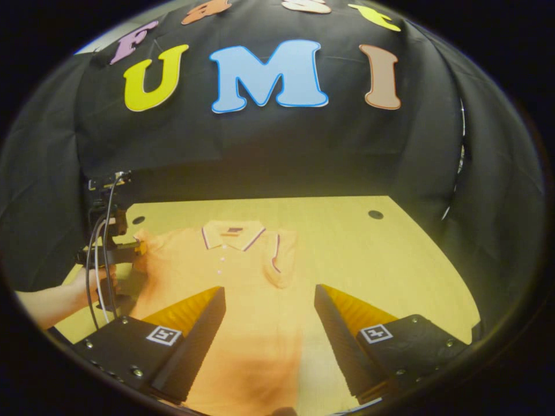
### I'm trying to tell which is farther from the camera, pixel [307, 127] or pixel [219, 264].
pixel [307, 127]

### I'm trying to tell which is farther from the camera, pixel [304, 257] or pixel [289, 190].
pixel [289, 190]

### I'm trying to tell which is farther from the camera, pixel [184, 231] or pixel [173, 325].
pixel [184, 231]

### Checking: how far is pixel [307, 127] from pixel [304, 257]? Answer in cm. Leave out the unit.
41.1

